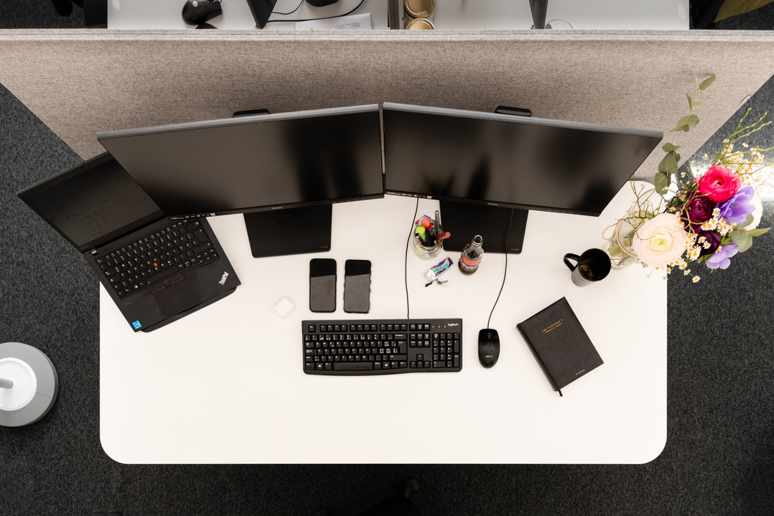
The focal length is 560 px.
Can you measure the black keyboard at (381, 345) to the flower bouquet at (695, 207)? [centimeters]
approx. 78.7 cm
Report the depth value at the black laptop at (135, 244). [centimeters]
approx. 145.4 cm
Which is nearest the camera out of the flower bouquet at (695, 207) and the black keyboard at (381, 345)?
the flower bouquet
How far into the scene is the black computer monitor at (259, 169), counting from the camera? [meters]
approx. 1.273 m
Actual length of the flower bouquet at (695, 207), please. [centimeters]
approx. 44.7 cm
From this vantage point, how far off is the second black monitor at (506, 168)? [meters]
approx. 1.269 m
